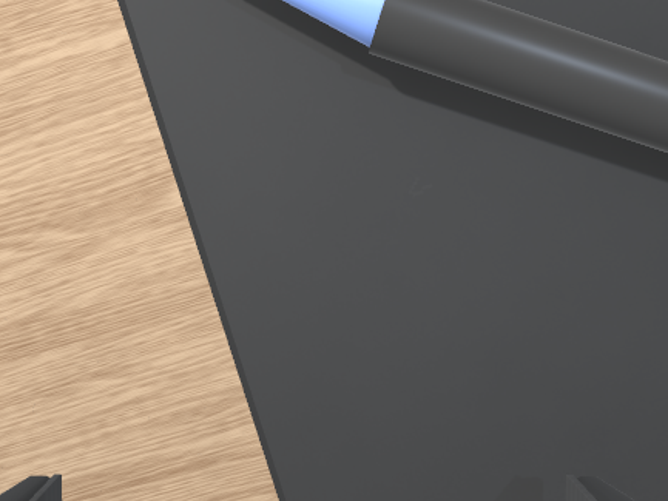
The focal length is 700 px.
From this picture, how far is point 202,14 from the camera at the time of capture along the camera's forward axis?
15.4 centimetres

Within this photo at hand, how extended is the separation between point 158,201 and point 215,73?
0.848 metres

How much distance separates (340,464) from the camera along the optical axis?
0.530ft

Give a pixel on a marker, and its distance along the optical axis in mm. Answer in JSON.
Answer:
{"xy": [563, 73], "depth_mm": 138}

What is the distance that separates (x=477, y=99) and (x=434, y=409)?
0.070 metres

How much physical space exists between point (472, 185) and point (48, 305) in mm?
941

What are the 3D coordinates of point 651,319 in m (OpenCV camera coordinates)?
(0.072, 0.016, 0.159)

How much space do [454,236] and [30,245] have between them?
939 mm

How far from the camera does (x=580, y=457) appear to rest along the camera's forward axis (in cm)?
16.1

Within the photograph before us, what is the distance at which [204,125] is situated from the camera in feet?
0.510

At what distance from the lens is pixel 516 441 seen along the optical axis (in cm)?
16.1

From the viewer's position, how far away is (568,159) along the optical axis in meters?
0.156

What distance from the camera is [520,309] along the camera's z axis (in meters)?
0.159

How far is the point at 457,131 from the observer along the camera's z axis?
15.6 centimetres

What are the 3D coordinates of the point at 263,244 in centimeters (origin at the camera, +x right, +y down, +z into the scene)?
(-1.6, -0.1, 15.7)
